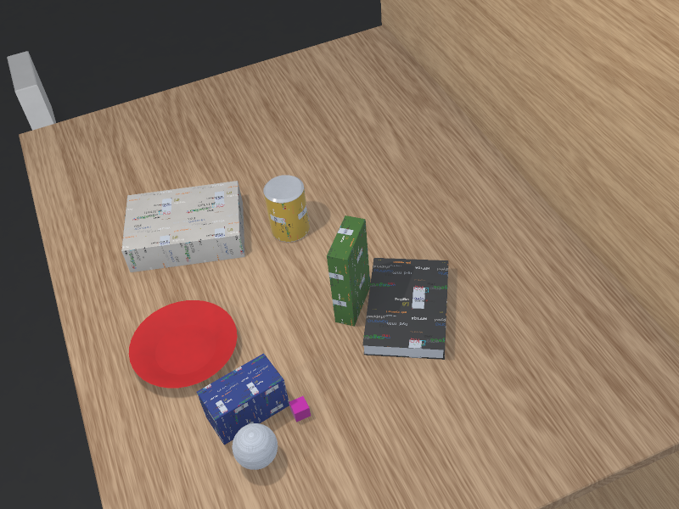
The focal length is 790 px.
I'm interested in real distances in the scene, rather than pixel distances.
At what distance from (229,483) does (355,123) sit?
86.1cm

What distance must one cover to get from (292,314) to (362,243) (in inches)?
7.48

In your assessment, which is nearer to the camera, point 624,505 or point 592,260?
point 592,260

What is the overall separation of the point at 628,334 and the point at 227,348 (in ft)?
2.158

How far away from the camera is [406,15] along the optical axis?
183.5 centimetres

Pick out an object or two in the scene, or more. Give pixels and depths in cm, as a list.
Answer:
- box (349, 270): 124.0 cm
- can (287, 208): 142.2 cm
- book (406, 309): 132.4 cm
- block (300, 409): 121.1 cm

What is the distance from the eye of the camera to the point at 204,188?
1.523m

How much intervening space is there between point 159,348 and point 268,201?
0.323 metres

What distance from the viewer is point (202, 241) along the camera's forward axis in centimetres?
143.1

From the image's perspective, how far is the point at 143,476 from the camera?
3.875 feet

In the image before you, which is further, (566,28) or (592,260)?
(592,260)

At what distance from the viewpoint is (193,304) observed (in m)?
1.377

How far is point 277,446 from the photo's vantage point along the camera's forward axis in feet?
3.803

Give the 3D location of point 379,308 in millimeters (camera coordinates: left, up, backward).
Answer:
(-68, -91, -1330)

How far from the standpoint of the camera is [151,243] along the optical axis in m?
1.431

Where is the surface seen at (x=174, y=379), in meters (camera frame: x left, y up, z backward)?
(0.269, -0.204, -1.284)

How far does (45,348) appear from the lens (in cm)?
254.4

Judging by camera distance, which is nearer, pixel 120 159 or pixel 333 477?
pixel 333 477
